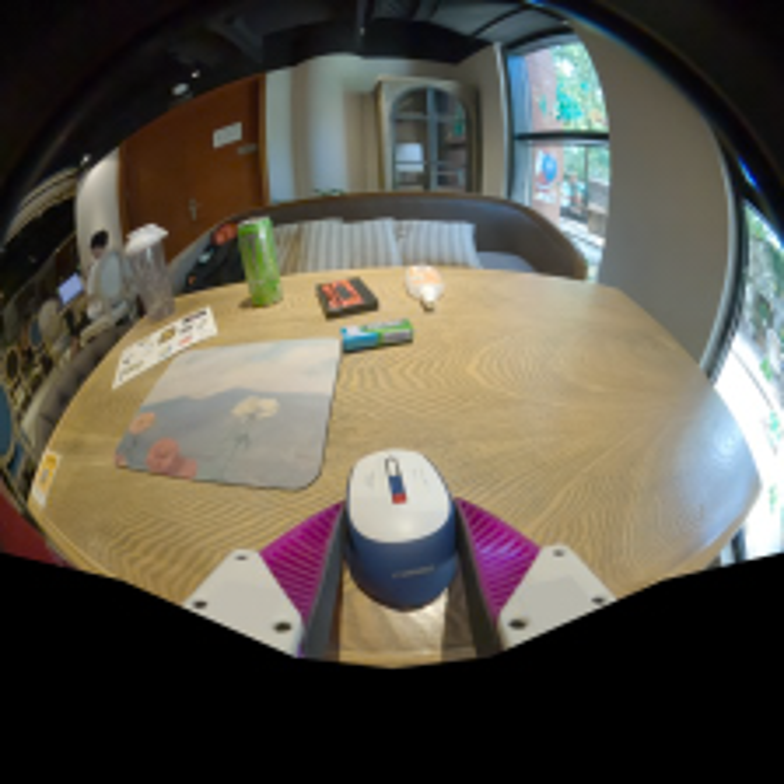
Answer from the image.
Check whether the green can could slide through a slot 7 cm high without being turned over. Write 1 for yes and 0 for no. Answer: 0
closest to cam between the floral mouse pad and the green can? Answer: the floral mouse pad
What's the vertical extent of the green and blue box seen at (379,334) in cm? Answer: 2.1 cm
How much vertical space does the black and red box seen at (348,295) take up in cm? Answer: 1.8 cm
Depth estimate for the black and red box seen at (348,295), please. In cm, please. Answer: 45.3 cm
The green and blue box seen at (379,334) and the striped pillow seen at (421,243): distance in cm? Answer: 100.3 cm
